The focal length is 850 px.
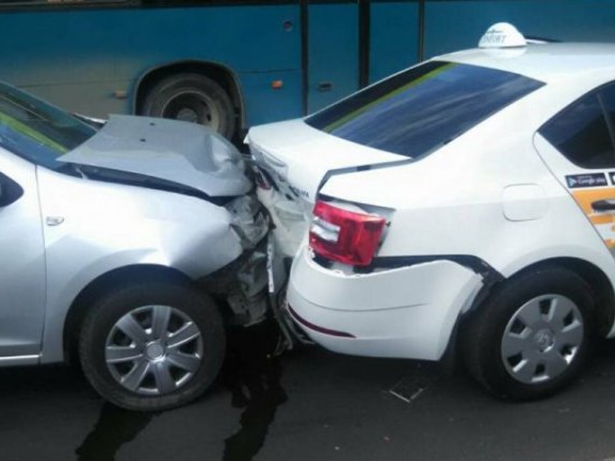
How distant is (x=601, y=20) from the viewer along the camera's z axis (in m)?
9.34

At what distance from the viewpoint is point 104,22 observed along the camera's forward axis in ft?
25.4

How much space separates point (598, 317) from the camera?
13.3 feet

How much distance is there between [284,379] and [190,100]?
186 inches

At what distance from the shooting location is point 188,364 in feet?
12.9

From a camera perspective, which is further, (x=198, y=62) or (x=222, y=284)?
(x=198, y=62)

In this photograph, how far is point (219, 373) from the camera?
168 inches

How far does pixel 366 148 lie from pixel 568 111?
3.03ft

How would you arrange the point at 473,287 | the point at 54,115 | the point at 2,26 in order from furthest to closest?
the point at 2,26 > the point at 54,115 > the point at 473,287

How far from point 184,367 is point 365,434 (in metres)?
0.88

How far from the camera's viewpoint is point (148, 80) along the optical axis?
8.15 m

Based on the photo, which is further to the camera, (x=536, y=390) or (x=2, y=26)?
(x=2, y=26)

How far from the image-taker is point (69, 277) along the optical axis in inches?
146

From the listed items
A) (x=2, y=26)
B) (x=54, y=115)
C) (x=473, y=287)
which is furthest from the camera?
(x=2, y=26)

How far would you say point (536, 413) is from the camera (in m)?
3.95

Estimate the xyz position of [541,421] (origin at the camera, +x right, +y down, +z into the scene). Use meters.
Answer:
(1.06, 0.87, 3.89)

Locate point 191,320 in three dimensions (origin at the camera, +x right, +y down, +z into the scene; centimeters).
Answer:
(-53, 41, 388)

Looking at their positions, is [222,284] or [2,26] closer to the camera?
[222,284]

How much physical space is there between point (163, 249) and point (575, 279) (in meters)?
1.84

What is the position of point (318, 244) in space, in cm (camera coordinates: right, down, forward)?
(5, 6, 366)

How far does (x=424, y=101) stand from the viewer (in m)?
4.25

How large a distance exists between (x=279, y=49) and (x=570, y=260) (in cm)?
512

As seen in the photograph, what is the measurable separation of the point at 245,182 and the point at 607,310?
1.84 meters
